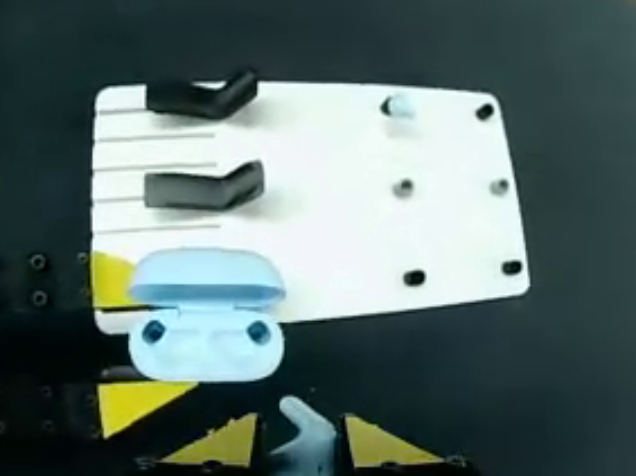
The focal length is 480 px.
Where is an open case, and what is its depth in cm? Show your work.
Pixel: (204, 314)
Endpoints: (145, 314), (267, 314)
Span in the image = 267 - 145 = 122 px
Real span ≈ 3.9 cm
Depth = focal length × real span / span in the image = 480 × 3.9 / 122 = 15.3 cm
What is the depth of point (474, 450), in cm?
30.6
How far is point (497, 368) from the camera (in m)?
0.318
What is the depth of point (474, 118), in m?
0.341
